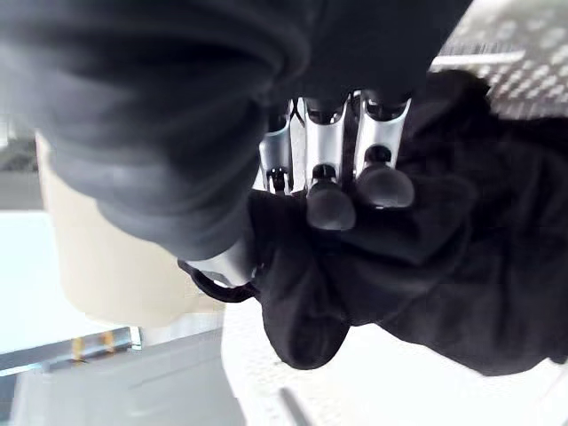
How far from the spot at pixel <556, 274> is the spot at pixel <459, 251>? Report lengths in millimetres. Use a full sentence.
The straight-line distance between the spot at pixel <459, 251> and the spot at pixel <556, 274> is 81 mm.
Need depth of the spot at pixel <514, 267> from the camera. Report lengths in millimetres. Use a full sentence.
The z-distance from the camera to the spot at pixel <514, 267> is 155 mm.
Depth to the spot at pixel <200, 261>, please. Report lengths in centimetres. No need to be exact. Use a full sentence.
The depth of the spot at pixel <200, 261> is 10 cm.
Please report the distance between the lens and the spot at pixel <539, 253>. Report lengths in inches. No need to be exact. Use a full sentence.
Along the camera's viewing axis, the spot at pixel <539, 253> is 6 in out.
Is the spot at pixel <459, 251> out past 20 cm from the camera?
No
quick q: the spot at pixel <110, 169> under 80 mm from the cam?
Yes
